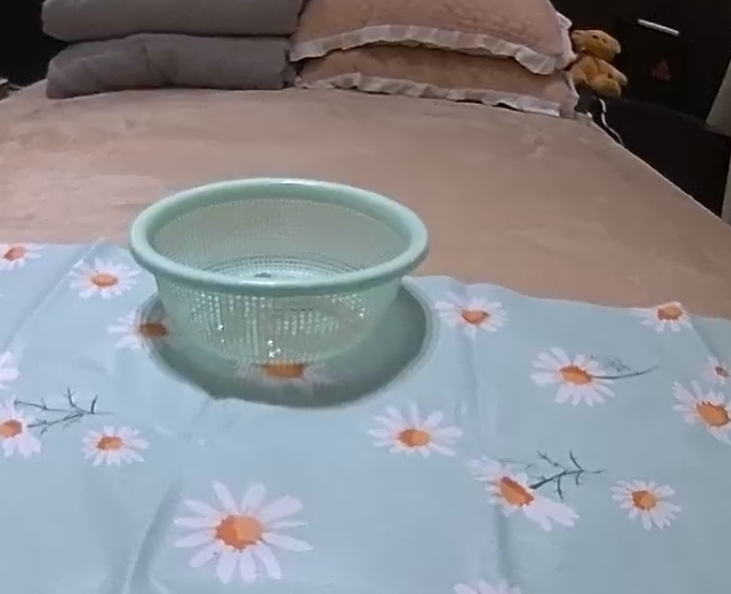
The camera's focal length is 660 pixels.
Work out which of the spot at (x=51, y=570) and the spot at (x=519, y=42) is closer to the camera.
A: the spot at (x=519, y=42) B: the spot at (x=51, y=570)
B
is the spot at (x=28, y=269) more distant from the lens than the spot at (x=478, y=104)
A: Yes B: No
B
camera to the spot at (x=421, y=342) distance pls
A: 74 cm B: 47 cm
B
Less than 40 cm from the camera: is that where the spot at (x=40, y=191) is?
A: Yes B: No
B
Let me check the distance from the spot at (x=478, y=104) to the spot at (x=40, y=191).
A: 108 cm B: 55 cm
A
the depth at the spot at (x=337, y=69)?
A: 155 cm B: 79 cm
A
